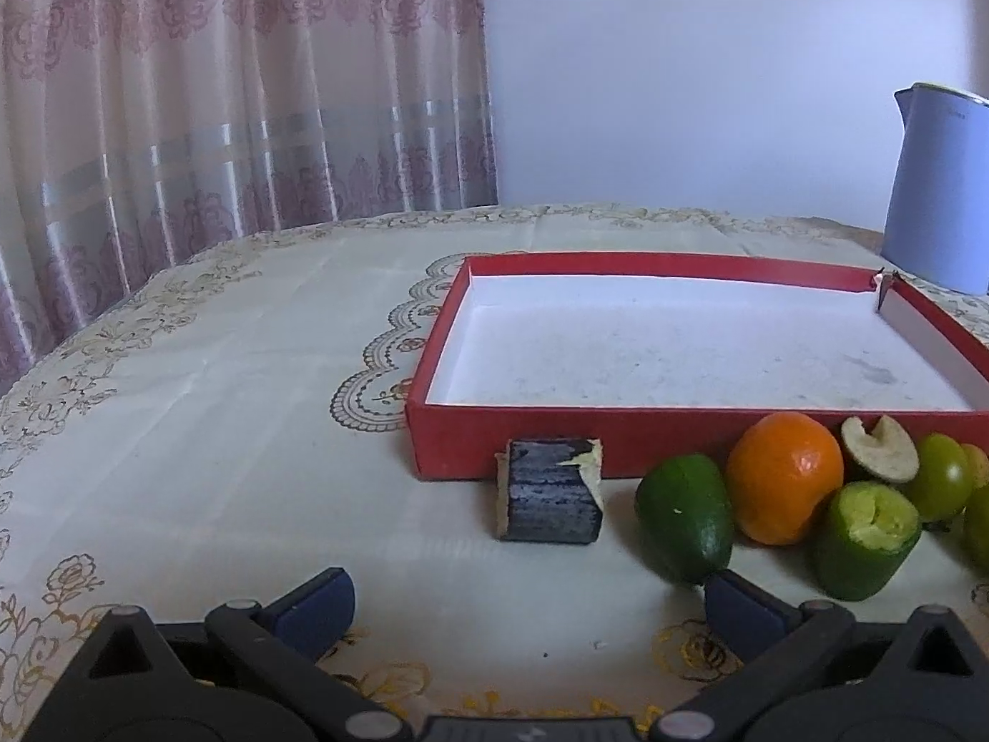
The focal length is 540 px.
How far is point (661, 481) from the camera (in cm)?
16.4
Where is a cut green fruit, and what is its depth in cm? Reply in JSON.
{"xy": [864, 539], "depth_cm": 13.6}
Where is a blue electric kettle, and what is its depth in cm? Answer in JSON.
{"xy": [957, 190], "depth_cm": 37.9}
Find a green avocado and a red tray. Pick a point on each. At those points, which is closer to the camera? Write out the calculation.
Green avocado: at (686, 518), depth ≈ 15.5 cm
Red tray: at (718, 437), depth ≈ 18.6 cm
Depths: 15.5 < 18.6
Answer: green avocado
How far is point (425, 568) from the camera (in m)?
0.169
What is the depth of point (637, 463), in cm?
19.6
